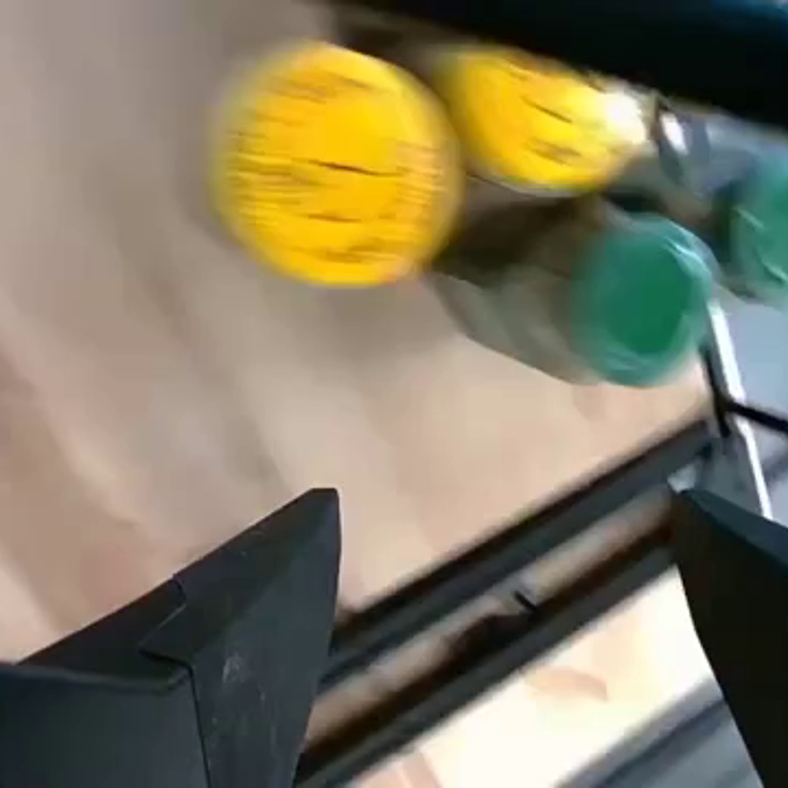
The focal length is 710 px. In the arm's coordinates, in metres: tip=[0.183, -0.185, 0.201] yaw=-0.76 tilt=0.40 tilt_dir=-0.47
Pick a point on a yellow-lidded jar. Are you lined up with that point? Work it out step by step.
Yellow-lidded jar: at (335, 174)
Spot straight below the gripper: (300, 343)
Gap right in the image ≈ -0.011 m (measured in the arm's xy plane; from this camera angle, the point appears right of the landing spot)
Gap up in the image ≈ 0.054 m
Image right, in the arm's axes = (cos(yaw), sin(yaw)) = (cos(-0.76), sin(-0.76)) = (0.725, -0.689)
Image up, in the arm's axes = (-sin(yaw), cos(yaw)) = (0.689, 0.725)
Move = gap right × image right + gap up × image up = -0.011 × (0.725, -0.689) + 0.054 × (0.689, 0.725) = (0.029, 0.047) m
Goal = tip + move = (0.183, -0.185) + (0.029, 0.047) = (0.212, -0.138) m
Distance to move = √(0.029² + 0.047²) = 0.055 m
Lined up (within 0.02 m)? 0.055 ≥ 0.02, so no
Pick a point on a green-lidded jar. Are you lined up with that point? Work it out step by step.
Green-lidded jar: at (574, 283)
Spot straight below the gripper: (300, 343)
Gap right in the image ≈ 0.050 m
Gap up in the image ≈ 0.029 m
Image right, in the arm's axes = (cos(yaw), sin(yaw)) = (cos(-0.76), sin(-0.76)) = (0.725, -0.689)
Image up, in the arm's axes = (-sin(yaw), cos(yaw)) = (0.689, 0.725)
Move = gap right × image right + gap up × image up = 0.050 × (0.725, -0.689) + 0.029 × (0.689, 0.725) = (0.056, -0.013) m
Goal = tip + move = (0.183, -0.185) + (0.056, -0.013) = (0.239, -0.198) m
Distance to move = √(0.056² + (-0.013)²) = 0.057 m
Lined up (within 0.02 m)? 0.057 ≥ 0.02, so no
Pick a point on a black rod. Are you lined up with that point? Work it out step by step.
Black rod: at (395, 620)
Spot straight below the gripper: (300, 343)
Gap right in the image ≈ 0.042 m
Gap up in the image ≈ -0.139 m
Image right, in the arm's axes = (cos(yaw), sin(yaw)) = (cos(-0.76), sin(-0.76)) = (0.725, -0.689)
Image up, in the arm's axes = (-sin(yaw), cos(yaw)) = (0.689, 0.725)
Move = gap right × image right + gap up × image up = 0.042 × (0.725, -0.689) + (-0.139) × (0.689, 0.725) = (-0.065, -0.130) m
Goal = tip + move = (0.183, -0.185) + (-0.065, -0.130) = (0.118, -0.315) m
Distance to move = √((-0.065)² + (-0.130)²) = 0.145 m
Lined up (within 0.02 m)? 0.145 ≥ 0.02, so no
